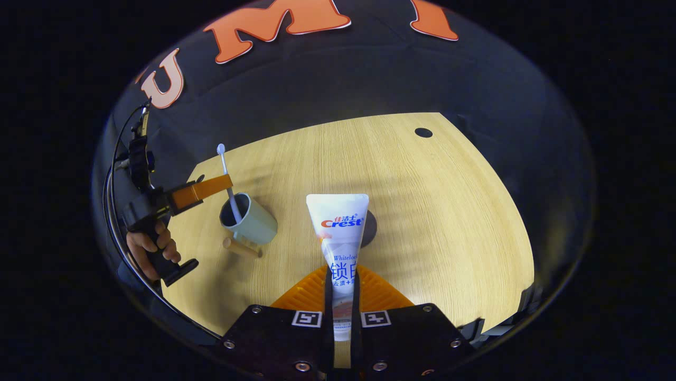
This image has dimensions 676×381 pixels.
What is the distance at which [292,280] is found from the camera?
237 mm

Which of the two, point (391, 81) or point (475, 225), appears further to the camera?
point (391, 81)

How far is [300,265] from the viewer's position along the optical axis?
25.3 centimetres

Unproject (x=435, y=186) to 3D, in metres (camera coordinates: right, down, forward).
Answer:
(0.188, -0.019, 0.289)

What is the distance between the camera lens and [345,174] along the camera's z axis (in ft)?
1.17

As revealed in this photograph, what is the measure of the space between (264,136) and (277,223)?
384 mm

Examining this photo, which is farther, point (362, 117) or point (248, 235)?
point (362, 117)

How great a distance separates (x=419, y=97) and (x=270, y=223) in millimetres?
520

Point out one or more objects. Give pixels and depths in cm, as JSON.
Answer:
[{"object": "dark round flat coaster", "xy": [369, 228], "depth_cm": 26.8}, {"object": "light wood-grain worktop", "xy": [422, 211], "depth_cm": 26.4}, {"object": "pale grey-green cylindrical cup", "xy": [249, 219], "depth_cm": 23.4}]

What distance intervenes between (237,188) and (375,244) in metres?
0.40

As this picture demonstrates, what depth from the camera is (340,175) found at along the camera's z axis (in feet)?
1.17

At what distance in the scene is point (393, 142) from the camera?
15.29 inches

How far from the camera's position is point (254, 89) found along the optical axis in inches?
13.23

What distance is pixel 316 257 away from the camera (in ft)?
0.84

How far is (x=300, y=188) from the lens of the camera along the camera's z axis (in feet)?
1.18

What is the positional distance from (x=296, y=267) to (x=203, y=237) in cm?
30.5

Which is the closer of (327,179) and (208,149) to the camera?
(327,179)

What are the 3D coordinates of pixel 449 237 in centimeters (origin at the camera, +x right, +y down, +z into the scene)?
(17.9, 7.9, 22.4)
